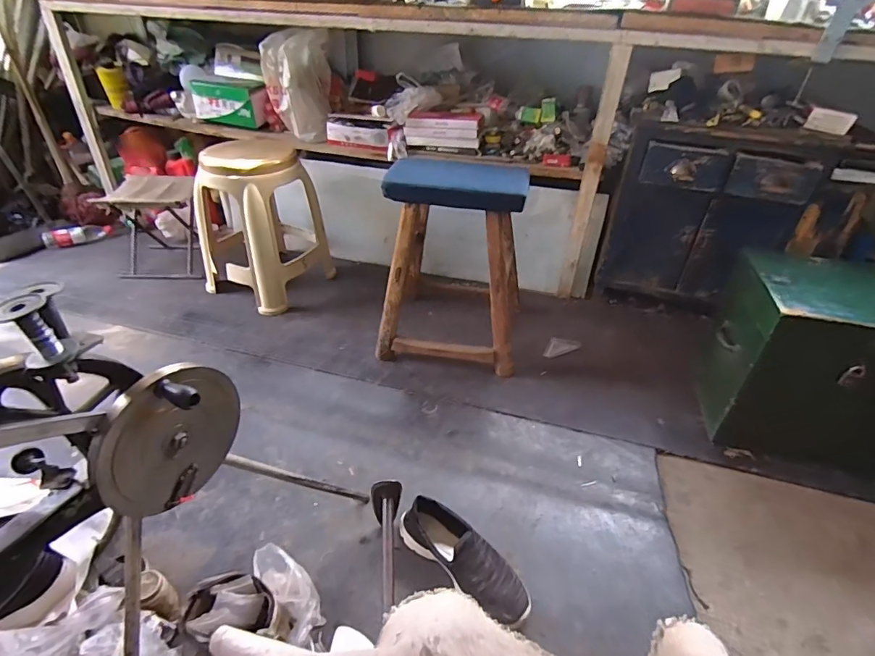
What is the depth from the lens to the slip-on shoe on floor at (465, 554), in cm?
81.5
